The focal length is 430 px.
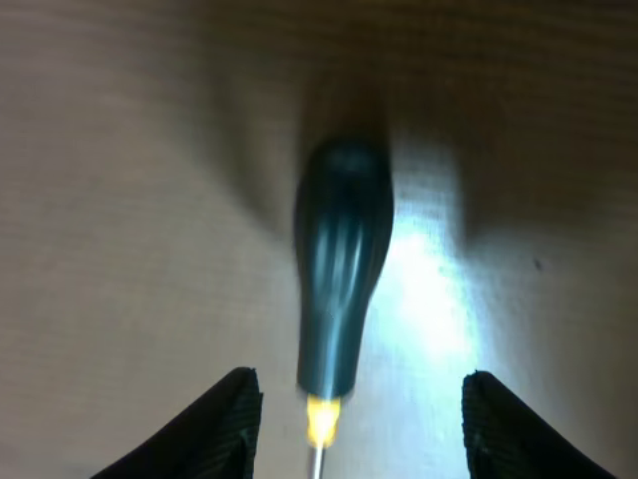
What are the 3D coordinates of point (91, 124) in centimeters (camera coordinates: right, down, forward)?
(-5.8, -3.0, 11.7)

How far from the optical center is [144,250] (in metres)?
0.133

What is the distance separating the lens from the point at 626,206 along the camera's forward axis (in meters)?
0.100

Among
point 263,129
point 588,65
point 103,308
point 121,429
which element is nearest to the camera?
point 588,65

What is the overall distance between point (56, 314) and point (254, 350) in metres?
0.067

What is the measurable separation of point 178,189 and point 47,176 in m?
0.038

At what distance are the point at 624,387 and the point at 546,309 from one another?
0.041 metres

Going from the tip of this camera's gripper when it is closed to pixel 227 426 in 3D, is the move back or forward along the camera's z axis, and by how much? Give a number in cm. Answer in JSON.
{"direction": "back", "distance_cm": 1.8}

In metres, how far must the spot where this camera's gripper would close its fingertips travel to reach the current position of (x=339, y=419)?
0.066

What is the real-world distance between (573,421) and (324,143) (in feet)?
0.402

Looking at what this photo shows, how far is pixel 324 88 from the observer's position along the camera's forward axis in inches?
4.00

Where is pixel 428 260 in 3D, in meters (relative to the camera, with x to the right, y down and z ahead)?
(0.031, 0.006, 0.118)

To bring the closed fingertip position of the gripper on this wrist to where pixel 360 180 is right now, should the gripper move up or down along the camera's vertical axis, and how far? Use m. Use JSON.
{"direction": "up", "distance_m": 0.047}

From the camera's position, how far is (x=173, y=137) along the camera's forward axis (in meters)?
0.115

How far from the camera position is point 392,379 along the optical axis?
14.1 centimetres

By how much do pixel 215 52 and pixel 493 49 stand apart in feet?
0.207

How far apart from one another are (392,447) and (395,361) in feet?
0.140

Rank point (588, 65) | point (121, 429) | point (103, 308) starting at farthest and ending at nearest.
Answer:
point (121, 429)
point (103, 308)
point (588, 65)

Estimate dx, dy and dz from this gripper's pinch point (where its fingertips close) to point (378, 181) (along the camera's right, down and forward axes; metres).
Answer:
(0.005, -0.047, 0.006)

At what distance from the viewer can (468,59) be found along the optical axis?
93 millimetres

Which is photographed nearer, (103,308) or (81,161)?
(81,161)

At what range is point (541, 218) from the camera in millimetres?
106

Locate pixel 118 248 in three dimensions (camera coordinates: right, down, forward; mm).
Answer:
(-59, 3, 135)

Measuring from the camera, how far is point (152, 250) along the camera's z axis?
0.436 ft

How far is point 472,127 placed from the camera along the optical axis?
0.099 metres

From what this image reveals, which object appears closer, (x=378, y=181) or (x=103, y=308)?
(x=378, y=181)

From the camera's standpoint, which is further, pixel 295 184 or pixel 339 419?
pixel 339 419
